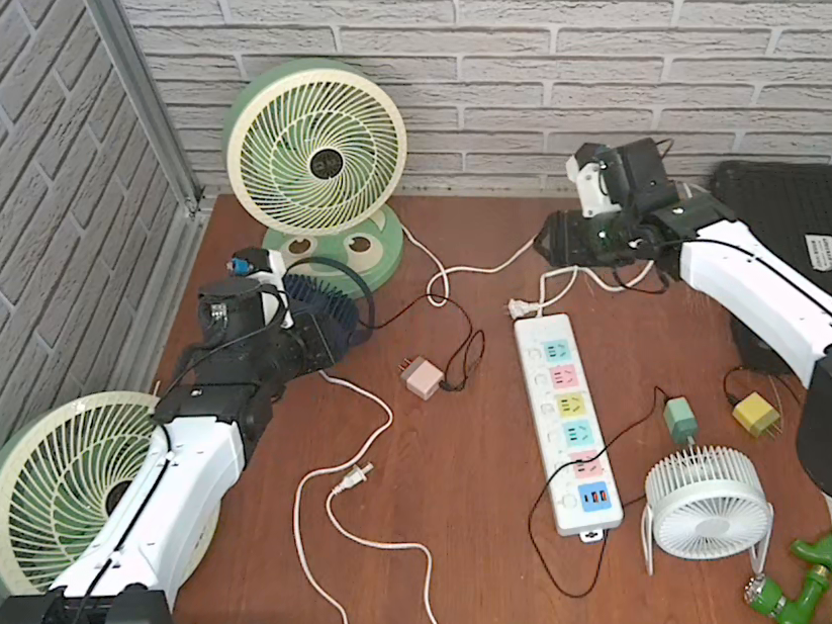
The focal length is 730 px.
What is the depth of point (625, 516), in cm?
87.1
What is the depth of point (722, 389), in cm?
99.8
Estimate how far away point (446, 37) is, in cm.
104.1
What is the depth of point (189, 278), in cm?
112.2
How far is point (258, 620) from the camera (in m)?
0.846
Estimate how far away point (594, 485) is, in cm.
88.4
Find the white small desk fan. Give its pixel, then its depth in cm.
(704, 503), 77.2 cm
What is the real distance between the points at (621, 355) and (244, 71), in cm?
69.1
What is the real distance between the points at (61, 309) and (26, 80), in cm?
28.2
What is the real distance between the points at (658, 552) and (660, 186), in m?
0.408
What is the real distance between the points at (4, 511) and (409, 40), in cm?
73.7
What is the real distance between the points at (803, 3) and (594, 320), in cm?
52.3
